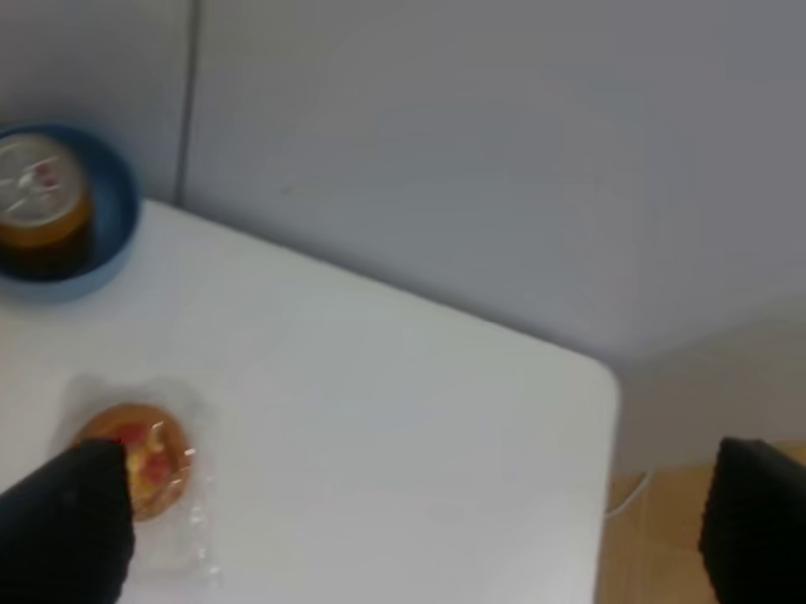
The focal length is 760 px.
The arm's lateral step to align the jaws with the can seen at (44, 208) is 216 mm to the left.
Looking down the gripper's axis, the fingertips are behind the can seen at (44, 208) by 348 mm.
